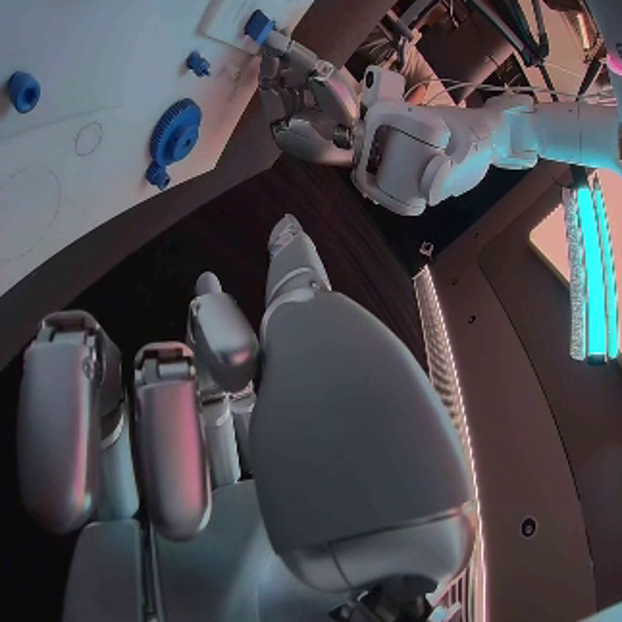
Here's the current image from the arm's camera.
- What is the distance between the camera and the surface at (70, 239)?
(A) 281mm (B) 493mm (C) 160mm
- (C)
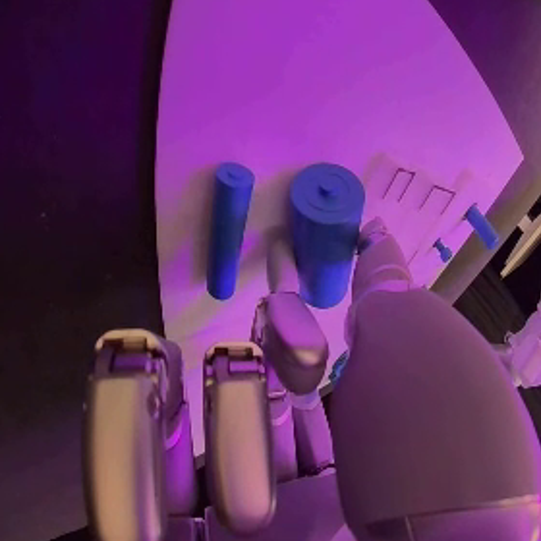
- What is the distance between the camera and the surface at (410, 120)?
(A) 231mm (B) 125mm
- (B)
